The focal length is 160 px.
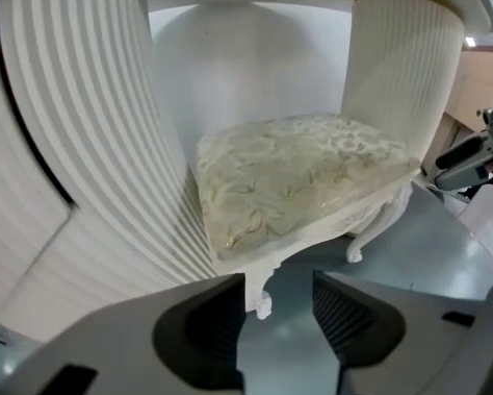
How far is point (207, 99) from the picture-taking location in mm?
380

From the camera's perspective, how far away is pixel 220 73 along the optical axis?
14.23 inches

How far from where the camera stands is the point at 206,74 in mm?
343

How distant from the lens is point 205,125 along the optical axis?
41.2cm

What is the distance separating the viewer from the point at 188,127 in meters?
0.387

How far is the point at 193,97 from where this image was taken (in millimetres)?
354

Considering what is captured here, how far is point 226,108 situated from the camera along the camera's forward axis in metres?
0.423

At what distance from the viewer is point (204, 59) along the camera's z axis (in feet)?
1.043

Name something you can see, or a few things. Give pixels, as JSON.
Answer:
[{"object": "stool", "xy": [298, 183]}]
